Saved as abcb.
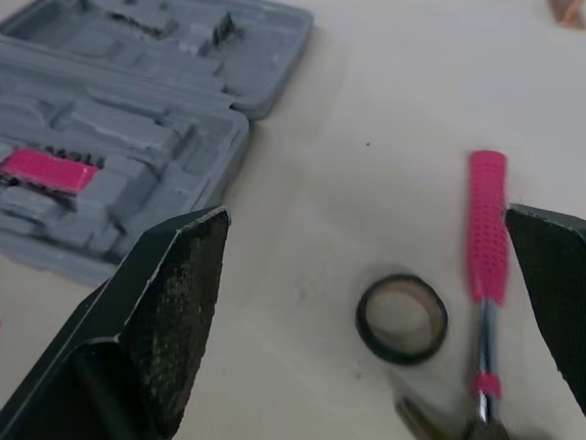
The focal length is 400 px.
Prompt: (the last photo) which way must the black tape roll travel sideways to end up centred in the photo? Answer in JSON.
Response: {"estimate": "left"}

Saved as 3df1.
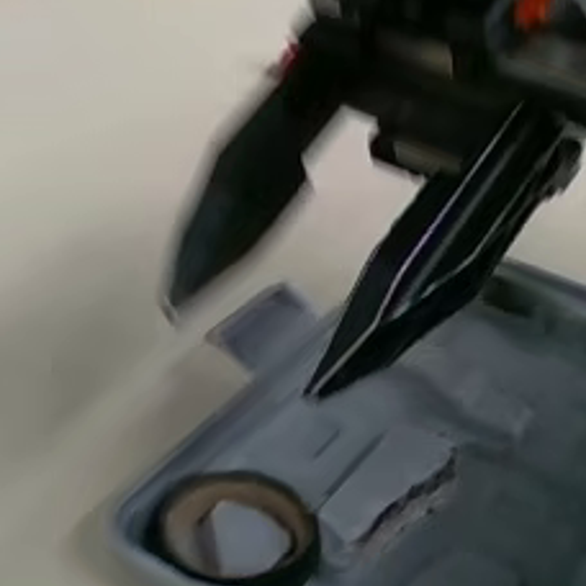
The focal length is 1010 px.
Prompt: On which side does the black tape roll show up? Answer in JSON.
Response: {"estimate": "left"}

